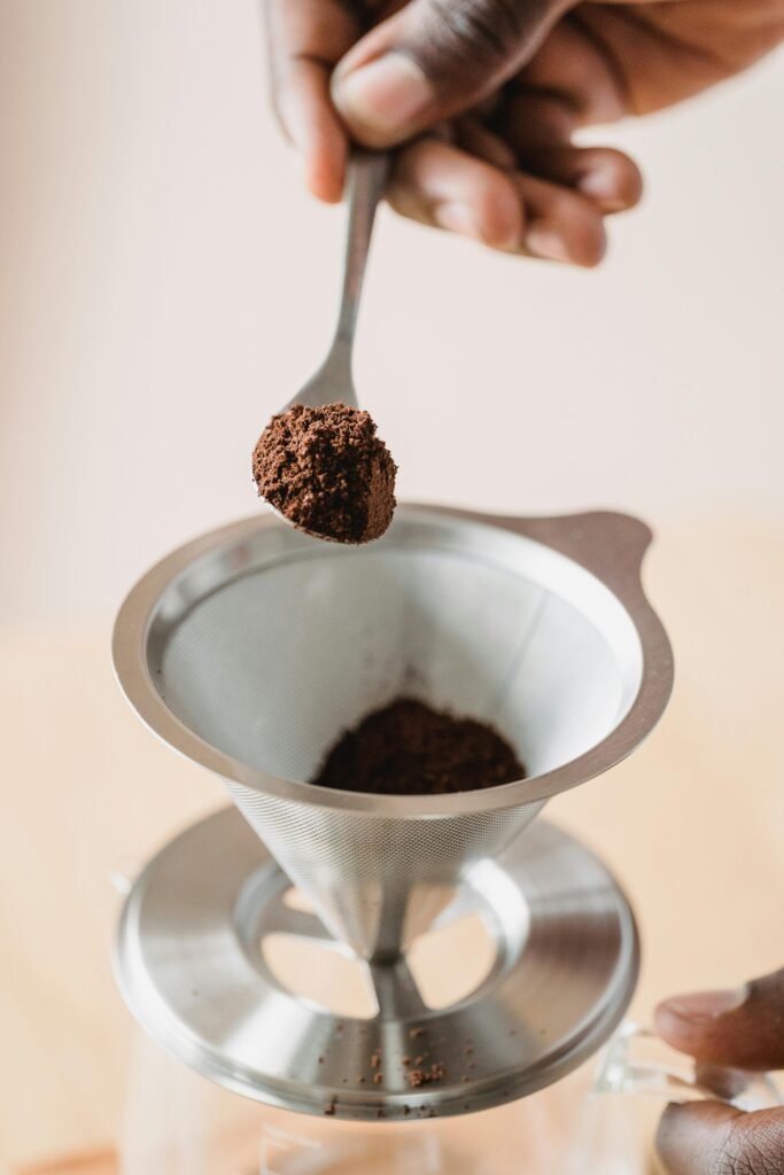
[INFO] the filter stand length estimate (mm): 103
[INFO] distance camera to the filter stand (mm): 423
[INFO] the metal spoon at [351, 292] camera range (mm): 457
